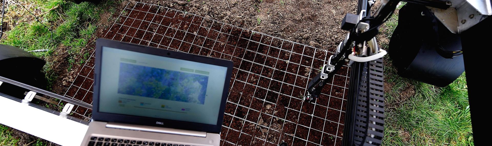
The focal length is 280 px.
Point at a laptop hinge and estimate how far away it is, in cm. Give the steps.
Position in the image: (156, 129)
Edges: (105, 125), (206, 134)
Span in pixels = √((206 - 105)² + (134 - 125)²) = 101 px
True span ≈ 27.5 cm
Depth = focal length × true span / span in pixels = 280 × 27.5 / 101 = 76.2 cm
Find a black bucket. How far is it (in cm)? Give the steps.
Position in the image: (425, 48)
Edges: (400, 9), (451, 82)
Span in pixels = √((451 - 400)² + (82 - 9)²) = 89 px
True span ≈ 37.1 cm
Depth = focal length × true span / span in pixels = 280 × 37.1 / 89 = 116.7 cm
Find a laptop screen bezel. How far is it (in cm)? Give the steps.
Position in the image: (156, 120)
Edges: (94, 76), (226, 100)
Span in pixels = √((226 - 94)² + (100 - 76)²) = 134 px
True span ≈ 36.1 cm
Depth = focal length × true span / span in pixels = 280 × 36.1 / 134 = 75.4 cm
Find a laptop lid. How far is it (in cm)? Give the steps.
Position in the image: (159, 87)
Edges: (94, 75), (226, 97)
Span in pixels = √((226 - 94)² + (97 - 75)²) = 134 px
True span ≈ 36.1 cm
Depth = focal length × true span / span in pixels = 280 × 36.1 / 134 = 75.4 cm
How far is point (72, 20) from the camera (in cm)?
147.8
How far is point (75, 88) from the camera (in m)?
1.291
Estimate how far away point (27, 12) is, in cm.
155.8
